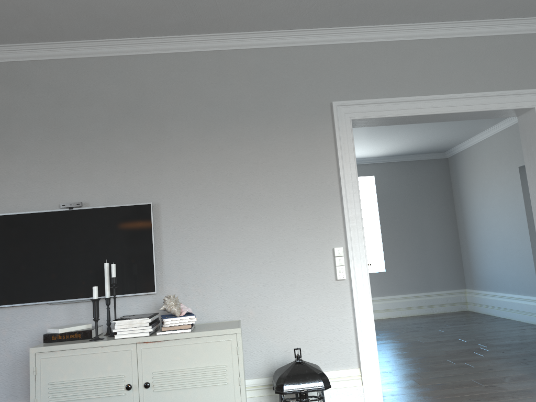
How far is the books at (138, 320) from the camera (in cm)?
273.6
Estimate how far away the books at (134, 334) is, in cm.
273.1
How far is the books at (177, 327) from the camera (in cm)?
276.1
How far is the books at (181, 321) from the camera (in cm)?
274.9
